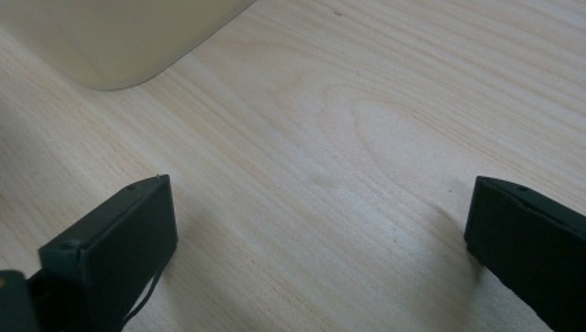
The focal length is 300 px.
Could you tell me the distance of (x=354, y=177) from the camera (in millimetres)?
105

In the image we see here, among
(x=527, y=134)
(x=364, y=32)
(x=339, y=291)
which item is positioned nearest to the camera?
(x=339, y=291)

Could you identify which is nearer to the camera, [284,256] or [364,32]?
[284,256]

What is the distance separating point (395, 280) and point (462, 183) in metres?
0.042

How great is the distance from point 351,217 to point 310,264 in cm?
2.0

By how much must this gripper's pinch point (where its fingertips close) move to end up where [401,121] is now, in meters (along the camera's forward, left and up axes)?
(0.004, -0.033, 0.024)

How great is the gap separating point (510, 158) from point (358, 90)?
0.200 feet

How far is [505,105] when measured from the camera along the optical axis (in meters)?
0.119

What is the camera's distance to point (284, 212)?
99mm

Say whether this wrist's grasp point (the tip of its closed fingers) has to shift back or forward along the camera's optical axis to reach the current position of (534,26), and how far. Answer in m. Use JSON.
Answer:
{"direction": "forward", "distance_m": 0.028}

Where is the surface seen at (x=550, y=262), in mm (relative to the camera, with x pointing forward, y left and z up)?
(60, -52, -20)

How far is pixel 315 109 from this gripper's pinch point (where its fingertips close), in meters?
0.029

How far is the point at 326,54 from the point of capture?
0.434ft

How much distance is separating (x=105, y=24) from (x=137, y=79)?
26 millimetres

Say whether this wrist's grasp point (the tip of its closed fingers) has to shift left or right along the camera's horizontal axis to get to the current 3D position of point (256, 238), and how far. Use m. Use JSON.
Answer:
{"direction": "left", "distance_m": 0.020}

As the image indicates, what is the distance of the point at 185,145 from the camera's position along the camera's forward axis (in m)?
0.111

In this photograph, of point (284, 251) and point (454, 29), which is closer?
point (284, 251)

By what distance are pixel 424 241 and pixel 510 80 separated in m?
0.083

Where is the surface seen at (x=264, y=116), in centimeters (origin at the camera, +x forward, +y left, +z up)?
(11.7, 1.1, 1.9)

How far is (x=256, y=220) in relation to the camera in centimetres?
9.8

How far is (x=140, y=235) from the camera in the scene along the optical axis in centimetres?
6.6

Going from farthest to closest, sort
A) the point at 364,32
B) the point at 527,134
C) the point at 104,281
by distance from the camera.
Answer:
the point at 364,32 → the point at 527,134 → the point at 104,281

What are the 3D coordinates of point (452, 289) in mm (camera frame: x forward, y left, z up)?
(88, -47, -37)

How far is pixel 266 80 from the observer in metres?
0.126

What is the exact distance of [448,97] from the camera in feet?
0.398

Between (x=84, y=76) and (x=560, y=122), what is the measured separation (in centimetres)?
18.6
